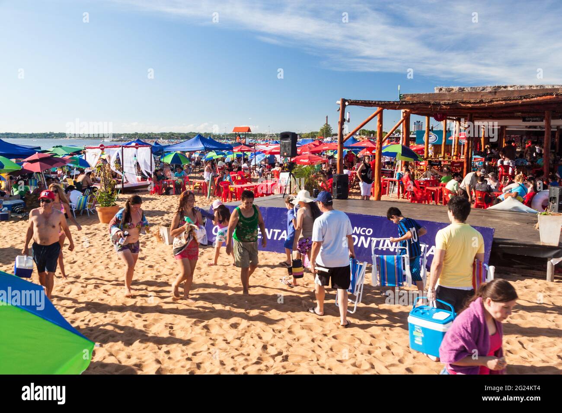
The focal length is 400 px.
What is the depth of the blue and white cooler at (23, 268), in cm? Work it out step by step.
Edge pixels: (23, 255), (23, 278)
True span ≈ 28.6 cm
Span in pixels = 278 − 255 = 23 px
Depth = focal length × true span ÷ span in pixels = 400 × 28.6 ÷ 23 = 497.4 cm
